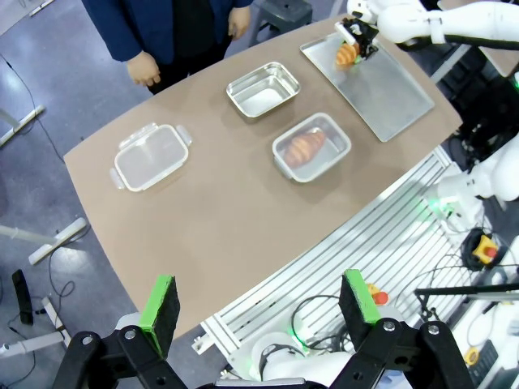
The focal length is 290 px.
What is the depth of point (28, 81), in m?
1.71
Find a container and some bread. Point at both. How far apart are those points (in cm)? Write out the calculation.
Container: at (336, 147), depth: about 78.1 cm
Bread: at (303, 147), depth: about 73.5 cm
Gap in the image plane: about 9.8 cm
Depth gap = 78.1 - 73.5 = 4.6 cm
Total distance = sqrt(gap in the image plane^2 + depth gap^2) = sqrt(9.8^2 + 4.6^2) = 10.8 cm
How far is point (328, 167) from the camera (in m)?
0.71
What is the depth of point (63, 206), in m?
1.53
